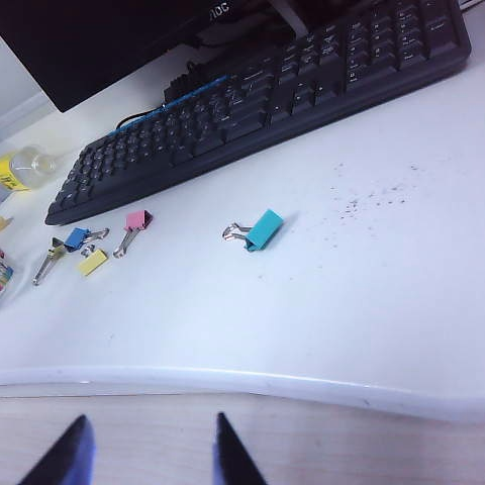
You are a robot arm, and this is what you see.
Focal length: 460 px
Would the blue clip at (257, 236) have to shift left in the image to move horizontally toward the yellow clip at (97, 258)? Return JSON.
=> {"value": "yes"}
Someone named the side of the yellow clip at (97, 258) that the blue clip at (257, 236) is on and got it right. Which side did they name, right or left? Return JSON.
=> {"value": "right"}
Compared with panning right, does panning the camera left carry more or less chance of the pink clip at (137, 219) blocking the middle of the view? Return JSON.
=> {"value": "more"}
